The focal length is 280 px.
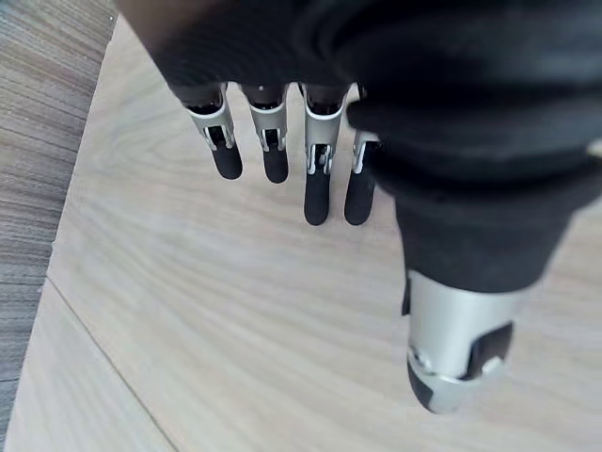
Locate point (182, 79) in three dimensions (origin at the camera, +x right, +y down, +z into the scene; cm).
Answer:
(-3.6, -4.4, 8.1)

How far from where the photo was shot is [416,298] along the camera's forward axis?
0.210 feet

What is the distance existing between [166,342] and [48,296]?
374 millimetres

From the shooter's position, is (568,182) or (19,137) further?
(19,137)

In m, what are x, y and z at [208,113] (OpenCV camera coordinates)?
(-0.047, -0.055, 0.132)

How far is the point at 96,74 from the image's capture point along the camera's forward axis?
559 mm

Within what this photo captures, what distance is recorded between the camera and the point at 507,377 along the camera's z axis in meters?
0.118

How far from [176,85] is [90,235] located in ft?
1.453

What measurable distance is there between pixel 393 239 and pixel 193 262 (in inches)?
7.57

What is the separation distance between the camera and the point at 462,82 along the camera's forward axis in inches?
1.57

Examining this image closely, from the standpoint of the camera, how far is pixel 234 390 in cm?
21.1

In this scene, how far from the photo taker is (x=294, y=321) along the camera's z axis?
0.192 meters

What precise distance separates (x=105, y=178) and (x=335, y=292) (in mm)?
428

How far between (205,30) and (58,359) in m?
0.522

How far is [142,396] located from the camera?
0.270 meters

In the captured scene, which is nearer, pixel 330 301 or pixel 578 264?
pixel 578 264

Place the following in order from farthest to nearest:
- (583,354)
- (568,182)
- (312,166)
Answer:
(312,166)
(583,354)
(568,182)

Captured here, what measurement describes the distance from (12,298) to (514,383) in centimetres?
72.5

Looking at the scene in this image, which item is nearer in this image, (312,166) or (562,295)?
(562,295)

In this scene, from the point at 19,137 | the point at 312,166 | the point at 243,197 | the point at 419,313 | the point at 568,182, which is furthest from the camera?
the point at 19,137

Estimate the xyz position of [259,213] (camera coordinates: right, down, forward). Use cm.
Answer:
(-4.1, -1.7, 23.0)

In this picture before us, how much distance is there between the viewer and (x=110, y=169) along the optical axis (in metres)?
0.427

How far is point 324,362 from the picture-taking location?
174 millimetres
